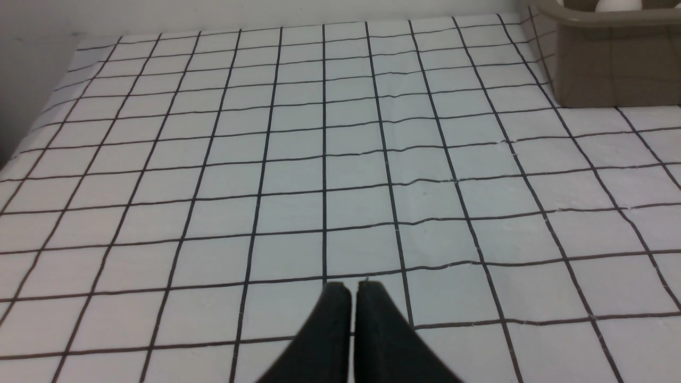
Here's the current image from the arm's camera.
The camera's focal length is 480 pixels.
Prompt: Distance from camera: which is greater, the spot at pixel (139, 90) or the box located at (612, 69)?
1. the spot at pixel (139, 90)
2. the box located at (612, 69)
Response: 1. the spot at pixel (139, 90)

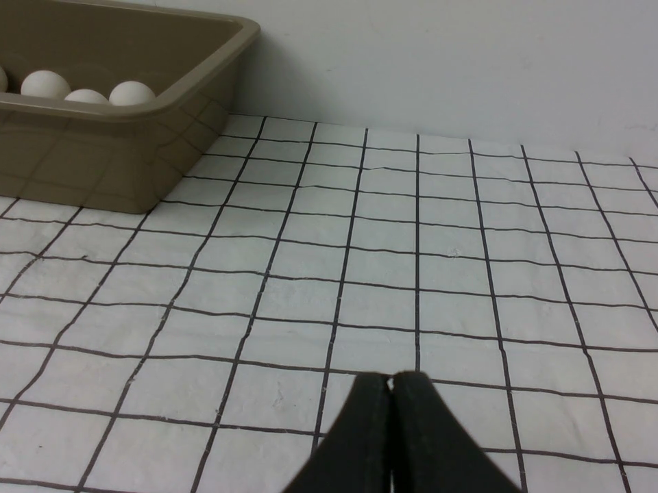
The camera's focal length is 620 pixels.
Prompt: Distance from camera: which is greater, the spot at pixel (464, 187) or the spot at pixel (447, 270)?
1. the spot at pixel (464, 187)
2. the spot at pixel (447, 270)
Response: 1. the spot at pixel (464, 187)

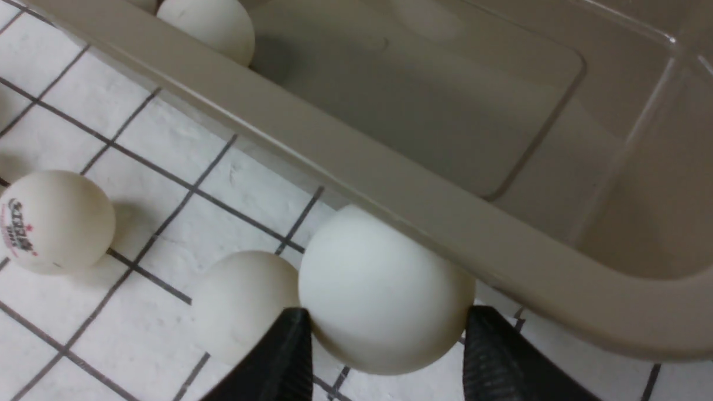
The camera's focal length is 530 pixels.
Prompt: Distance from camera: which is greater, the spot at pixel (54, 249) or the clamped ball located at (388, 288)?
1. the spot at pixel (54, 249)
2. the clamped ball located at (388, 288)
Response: 1. the spot at pixel (54, 249)

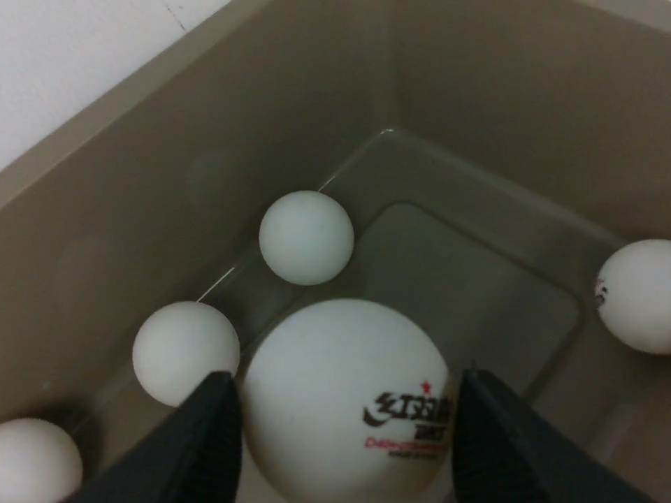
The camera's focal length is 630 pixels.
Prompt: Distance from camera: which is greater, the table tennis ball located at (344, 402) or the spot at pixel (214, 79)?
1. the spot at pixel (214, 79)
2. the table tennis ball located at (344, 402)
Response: 1. the spot at pixel (214, 79)

